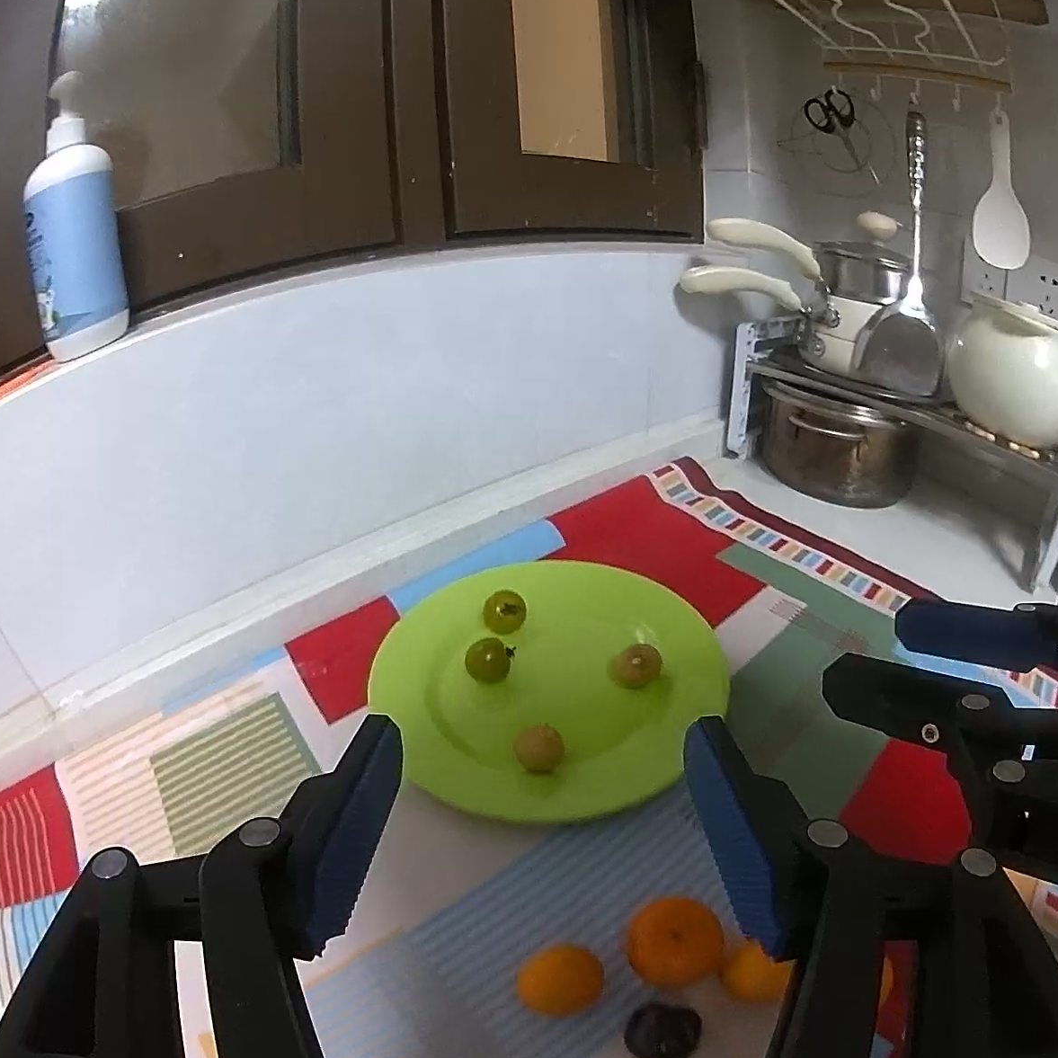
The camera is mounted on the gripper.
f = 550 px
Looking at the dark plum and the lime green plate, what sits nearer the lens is the dark plum.
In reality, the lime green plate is 217 mm wide.
